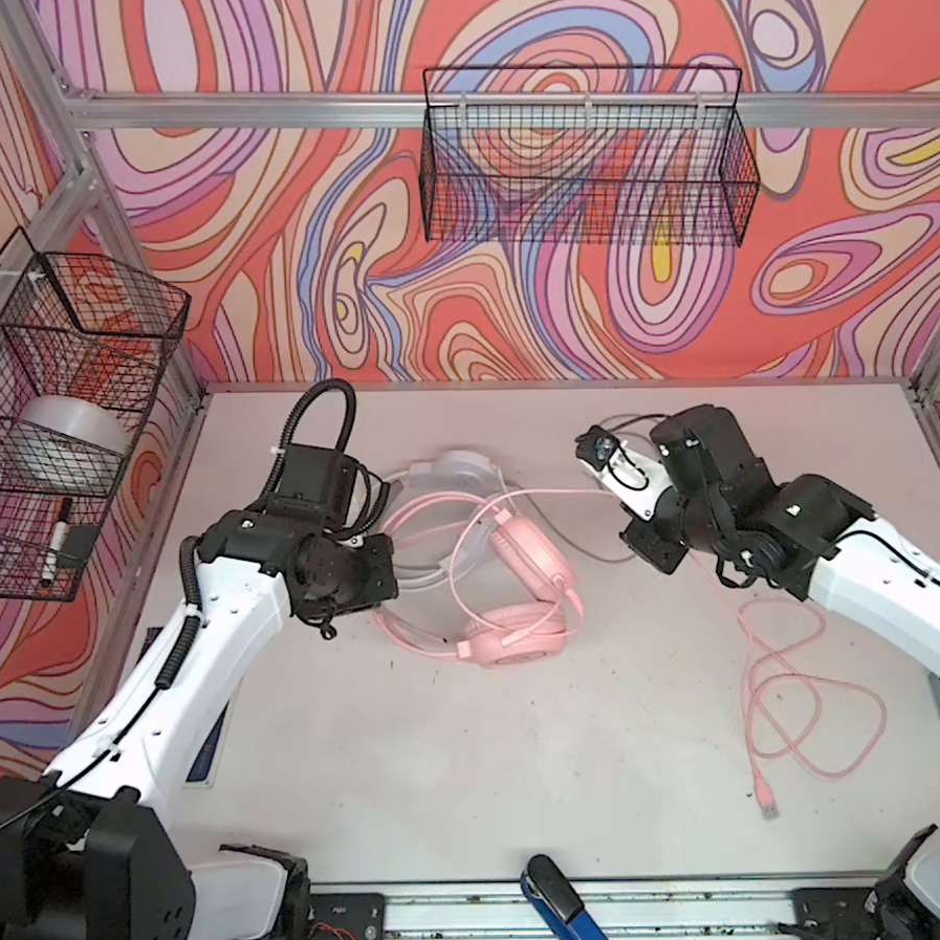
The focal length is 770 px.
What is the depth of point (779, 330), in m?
1.212
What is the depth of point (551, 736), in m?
0.877
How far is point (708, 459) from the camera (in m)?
0.591
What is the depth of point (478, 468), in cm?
101.7
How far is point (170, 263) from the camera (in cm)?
109.5
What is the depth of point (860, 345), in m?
1.245
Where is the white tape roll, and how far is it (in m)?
(52, 440), 0.711 m
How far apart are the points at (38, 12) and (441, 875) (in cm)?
102.4
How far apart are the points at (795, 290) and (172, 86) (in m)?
0.890
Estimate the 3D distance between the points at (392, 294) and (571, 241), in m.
0.279
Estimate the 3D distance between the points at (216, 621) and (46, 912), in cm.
17.4
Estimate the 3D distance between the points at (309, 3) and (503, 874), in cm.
96.0
